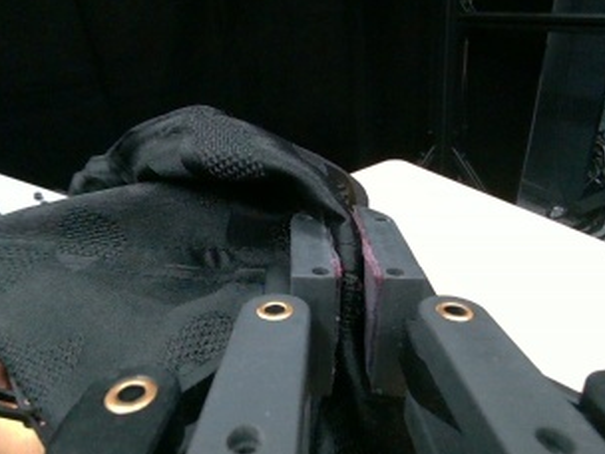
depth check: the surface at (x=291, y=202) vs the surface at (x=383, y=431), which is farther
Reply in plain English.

Measured from the camera, the farther of the surface at (x=291, y=202) and the surface at (x=383, y=431) is the surface at (x=291, y=202).

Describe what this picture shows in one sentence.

A gripper with two grey fingers is pinching a piece of dark patterned cloth over a white table, with a black backdrop behind it.

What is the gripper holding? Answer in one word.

Fabric

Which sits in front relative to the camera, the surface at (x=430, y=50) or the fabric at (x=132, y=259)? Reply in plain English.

Comparing how far the surface at (x=430, y=50) and the fabric at (x=132, y=259) are from the camera, the nearer is the fabric at (x=132, y=259).

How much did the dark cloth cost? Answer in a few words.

Can't tell from the photo.

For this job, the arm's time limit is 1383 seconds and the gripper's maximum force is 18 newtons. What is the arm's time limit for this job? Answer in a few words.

1383 seconds

